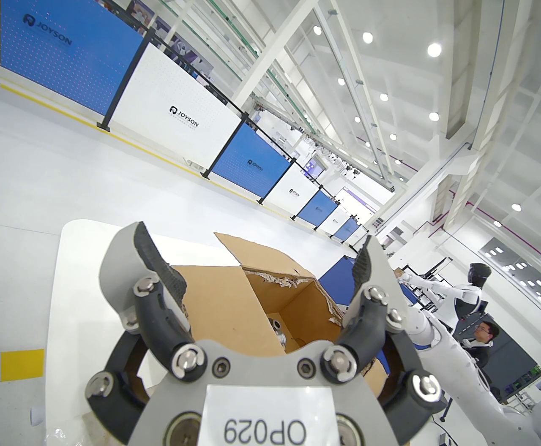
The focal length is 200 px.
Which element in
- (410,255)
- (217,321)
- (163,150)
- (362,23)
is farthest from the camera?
(410,255)

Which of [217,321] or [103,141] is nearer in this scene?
[217,321]

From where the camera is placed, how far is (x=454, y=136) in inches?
236.66

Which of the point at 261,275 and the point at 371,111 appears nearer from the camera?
the point at 261,275

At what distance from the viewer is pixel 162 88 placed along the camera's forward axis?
7.247 feet

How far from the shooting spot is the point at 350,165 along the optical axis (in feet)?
28.33

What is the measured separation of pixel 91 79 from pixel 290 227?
3835mm

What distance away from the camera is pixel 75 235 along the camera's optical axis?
35.6 centimetres

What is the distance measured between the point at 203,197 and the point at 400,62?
6.55m

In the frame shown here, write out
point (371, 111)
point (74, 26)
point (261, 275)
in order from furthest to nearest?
point (371, 111)
point (74, 26)
point (261, 275)

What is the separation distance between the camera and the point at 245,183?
372.7 centimetres

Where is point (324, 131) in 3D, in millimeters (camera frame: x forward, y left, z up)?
(8941, -2742, 4308)

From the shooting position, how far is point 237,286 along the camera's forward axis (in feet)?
0.99

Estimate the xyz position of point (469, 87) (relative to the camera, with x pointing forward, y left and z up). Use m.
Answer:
(4.722, -5.424, 3.687)

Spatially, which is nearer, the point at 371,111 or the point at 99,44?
the point at 99,44

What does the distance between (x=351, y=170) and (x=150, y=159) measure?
8.42 meters

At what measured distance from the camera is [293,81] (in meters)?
7.53

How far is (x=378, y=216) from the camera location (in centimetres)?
739.6

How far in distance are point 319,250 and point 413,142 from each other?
6.92 m

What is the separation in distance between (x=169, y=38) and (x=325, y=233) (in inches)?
329.63

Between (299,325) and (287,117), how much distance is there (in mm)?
9403

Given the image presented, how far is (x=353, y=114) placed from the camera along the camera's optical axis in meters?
8.28

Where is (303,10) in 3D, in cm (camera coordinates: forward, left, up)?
(248.7, -53.8, 288.3)
